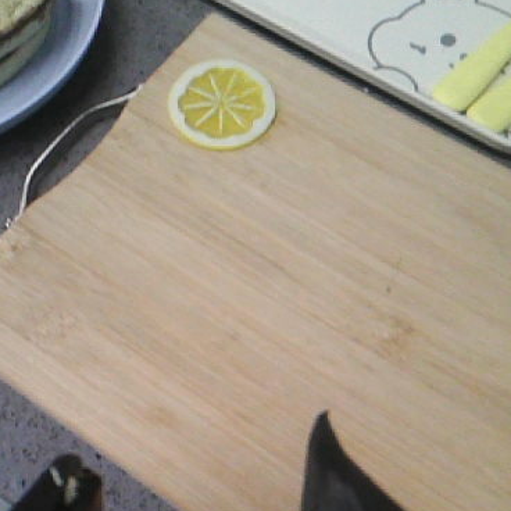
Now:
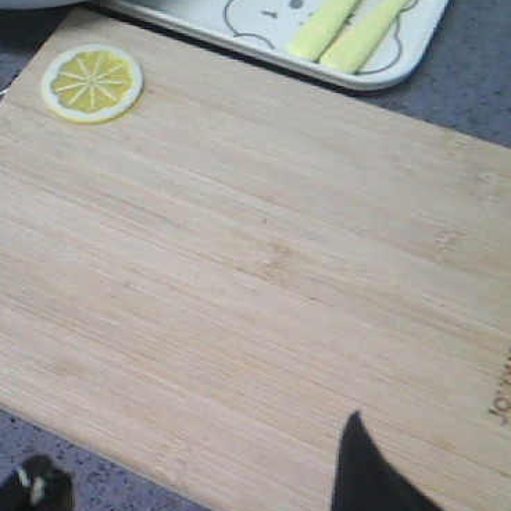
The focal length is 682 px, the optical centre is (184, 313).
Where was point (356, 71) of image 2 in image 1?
[504, 130]
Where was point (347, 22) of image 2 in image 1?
[502, 72]
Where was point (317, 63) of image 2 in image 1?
[463, 115]
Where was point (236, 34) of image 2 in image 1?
[379, 65]
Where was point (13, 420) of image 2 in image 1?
[98, 457]
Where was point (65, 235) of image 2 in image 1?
[176, 270]
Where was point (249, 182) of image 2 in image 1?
[376, 242]
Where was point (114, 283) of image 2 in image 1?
[221, 333]
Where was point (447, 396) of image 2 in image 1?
out of view
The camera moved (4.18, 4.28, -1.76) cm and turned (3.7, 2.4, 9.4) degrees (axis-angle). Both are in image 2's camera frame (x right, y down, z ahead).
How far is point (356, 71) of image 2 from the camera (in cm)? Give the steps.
In image 1: (504, 130)
Lens distortion: small
With the camera's turn undone = (504, 130) rotated by (-3.7, -2.4, -9.4) degrees = (436, 134)
Parallax in x = 436 - 356 = 80 px
Pixels from centre = 436 - 184 = 252 px
Depth = (focal length × move right - pixels from centre × move ahead) / parallax = (682 × 4.18 - 252 × (-1.76)) / 80 = (2850.76 - (-443.52)) / 80 = 3294.28 / 80 = 41.2 cm
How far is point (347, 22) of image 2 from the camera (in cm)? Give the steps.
In image 1: (502, 72)
Lens distortion: small
With the camera's turn undone = (502, 72) rotated by (-3.7, -2.4, -9.4) degrees = (423, 80)
Parallax in x = 423 - 347 = 76 px
Pixels from centre = 423 - 184 = 239 px
Depth = (focal length × move right - pixels from centre × move ahead) / parallax = (682 × 4.18 - 239 × (-1.76)) / 76 = (2850.76 - (-420.64)) / 76 = 3271.4 / 76 = 43.0 cm
